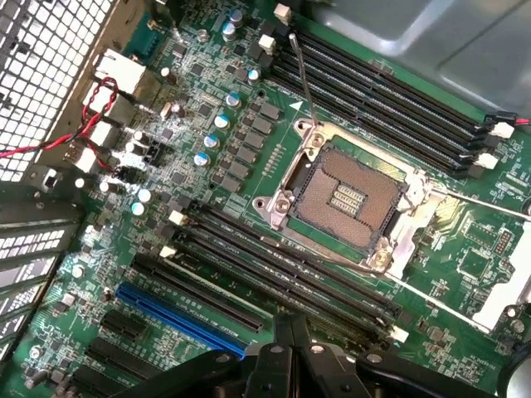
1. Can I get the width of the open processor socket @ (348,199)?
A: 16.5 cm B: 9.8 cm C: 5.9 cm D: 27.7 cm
C
